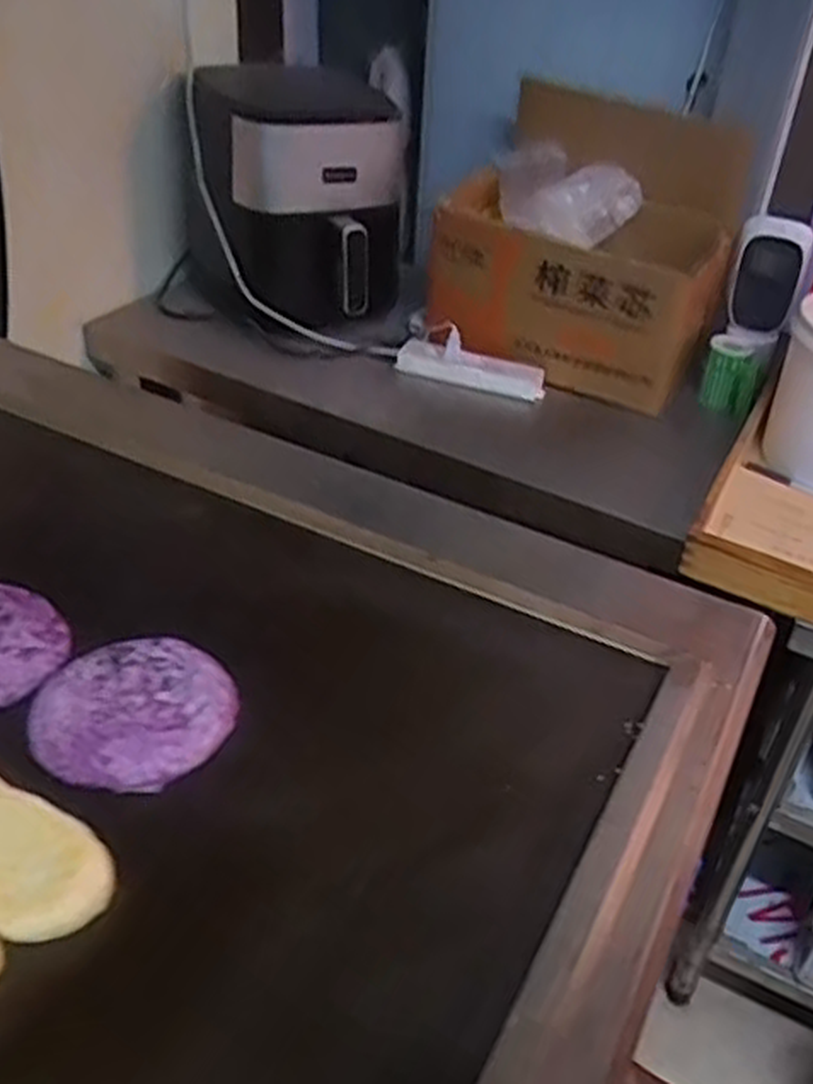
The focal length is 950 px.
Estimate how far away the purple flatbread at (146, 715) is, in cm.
59.4
